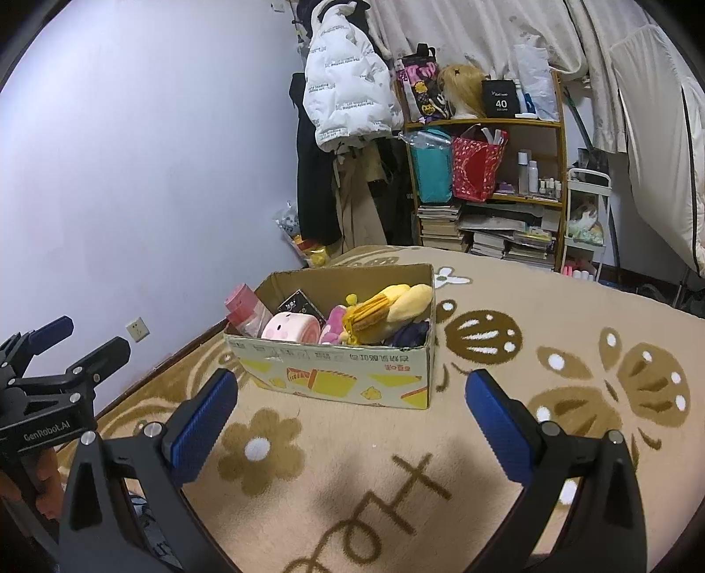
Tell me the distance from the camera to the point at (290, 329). 0.312m.
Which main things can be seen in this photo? An open box of soft items, a patterned blanket, hanging clothes, a filled shelf, curtains and dark gripper parts are in view.
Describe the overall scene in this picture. An indoor room is seen from just behind a dark two-jawed gripper, over a tan surface covered in brown flower and butterfly designs. An open box holding assorted items rests on it near a pale wall. Behind it are hanging coats, a crowded shelf and light curtains.
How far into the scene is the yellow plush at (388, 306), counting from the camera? 0.261m.
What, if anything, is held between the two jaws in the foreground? Nothing is held; the jaws are open and empty.
